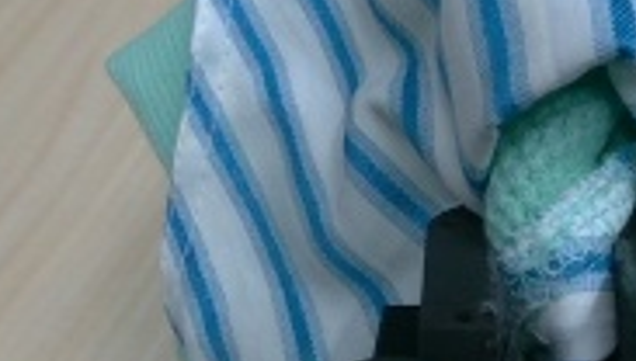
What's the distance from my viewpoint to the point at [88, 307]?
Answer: It's 25.4 centimeters away.
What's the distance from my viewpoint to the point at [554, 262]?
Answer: It's 8.5 centimeters away.
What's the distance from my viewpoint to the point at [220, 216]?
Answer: It's 11.6 centimeters away.
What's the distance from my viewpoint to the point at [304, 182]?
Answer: It's 11.4 centimeters away.
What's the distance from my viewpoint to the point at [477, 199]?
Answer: It's 9.4 centimeters away.
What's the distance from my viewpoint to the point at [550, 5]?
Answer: It's 8.0 centimeters away.
